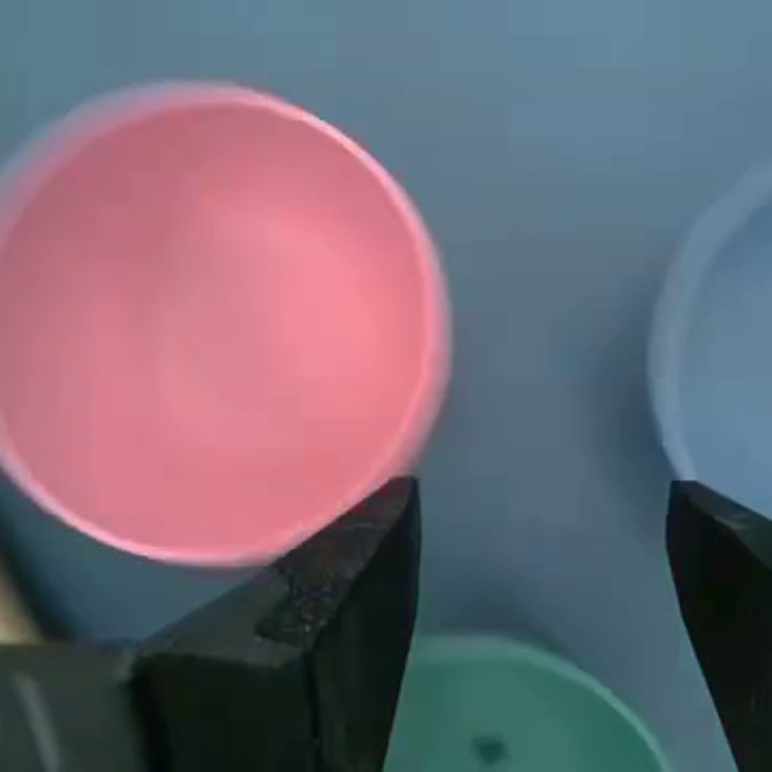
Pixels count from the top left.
After a vertical flip of this frame, where would the pink bowl @ (196, 322) appear: left or right?
Left.
Moving sideways at a steady speed, the pink bowl @ (196, 322) would exit the picture quickest by heading which way, right or left?
Left.
